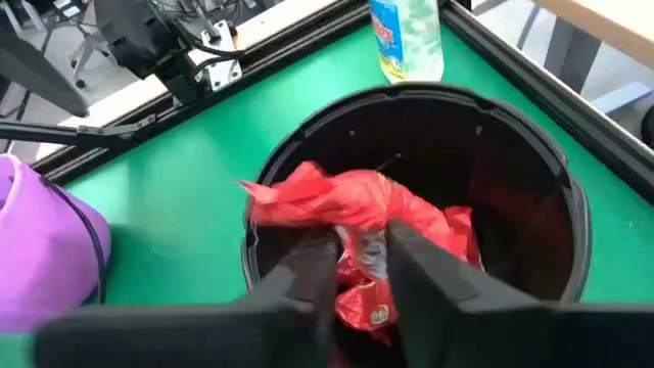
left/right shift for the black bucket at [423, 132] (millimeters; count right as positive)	59
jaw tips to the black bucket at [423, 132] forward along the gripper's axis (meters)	0.140
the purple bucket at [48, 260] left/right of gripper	left
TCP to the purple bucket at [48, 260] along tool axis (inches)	7.1
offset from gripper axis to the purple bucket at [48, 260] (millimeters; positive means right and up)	-285, -130
